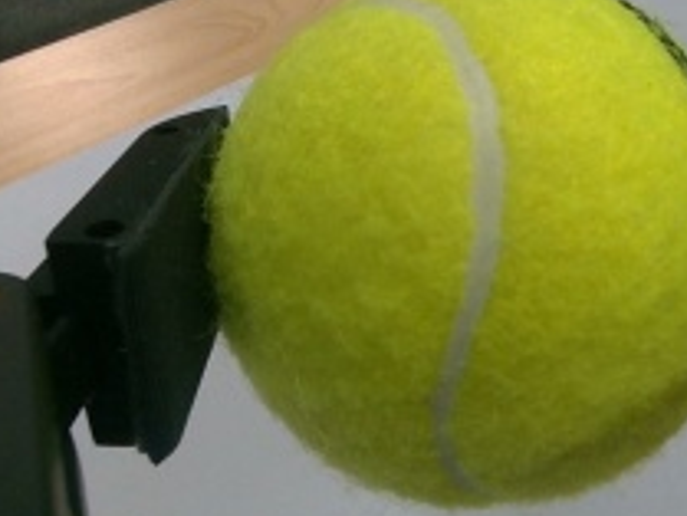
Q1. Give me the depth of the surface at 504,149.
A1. I'd say 7.2 cm.

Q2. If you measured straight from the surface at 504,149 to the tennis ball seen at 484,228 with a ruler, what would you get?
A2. Roughly 0.8 cm.

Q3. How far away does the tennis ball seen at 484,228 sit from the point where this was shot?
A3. Somewhere near 7.2 cm.

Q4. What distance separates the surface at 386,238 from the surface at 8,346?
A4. Just about 3.8 cm.

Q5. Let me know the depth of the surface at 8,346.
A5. It's 7.2 cm away.

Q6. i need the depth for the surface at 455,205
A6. 7.3 cm from the camera.

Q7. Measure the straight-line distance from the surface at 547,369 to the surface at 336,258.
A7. 2.6 cm

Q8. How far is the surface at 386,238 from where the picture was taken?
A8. 7.6 cm from the camera.

